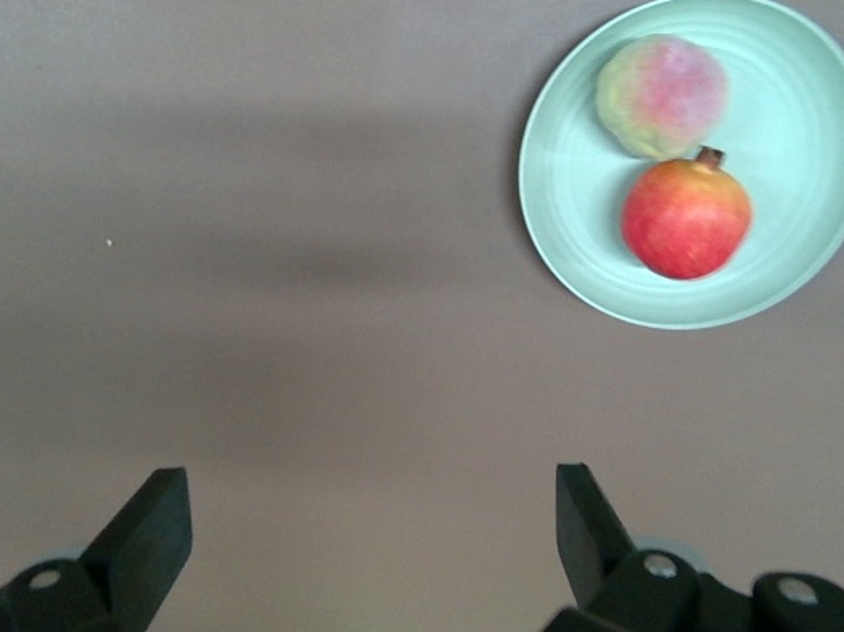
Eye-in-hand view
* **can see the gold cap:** N
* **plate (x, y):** column 804, row 103
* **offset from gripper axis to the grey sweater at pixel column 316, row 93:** grey sweater not visible
